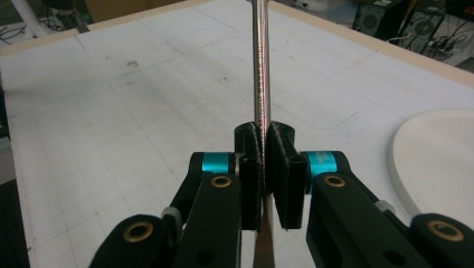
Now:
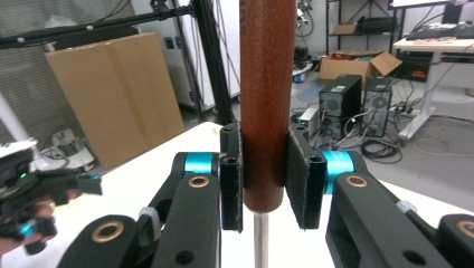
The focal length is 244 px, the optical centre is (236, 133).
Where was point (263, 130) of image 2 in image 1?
moved
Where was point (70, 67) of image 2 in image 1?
out of view
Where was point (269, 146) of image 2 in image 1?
moved
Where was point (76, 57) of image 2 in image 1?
out of view
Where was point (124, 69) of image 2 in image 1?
out of view
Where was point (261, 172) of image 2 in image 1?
moved
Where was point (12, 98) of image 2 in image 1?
out of view
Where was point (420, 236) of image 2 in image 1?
on the gripper
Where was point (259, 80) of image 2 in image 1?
moved
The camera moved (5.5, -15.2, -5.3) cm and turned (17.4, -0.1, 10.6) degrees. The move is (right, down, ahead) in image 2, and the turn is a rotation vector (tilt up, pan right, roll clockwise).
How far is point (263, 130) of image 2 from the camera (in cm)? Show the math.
Match in image 1: it moved, so can't triangulate
Estimated depth ≈ 8.8 cm
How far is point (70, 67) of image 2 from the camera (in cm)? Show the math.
Match in image 1: out of view, so can't triangulate
Estimated depth ≈ 150.7 cm
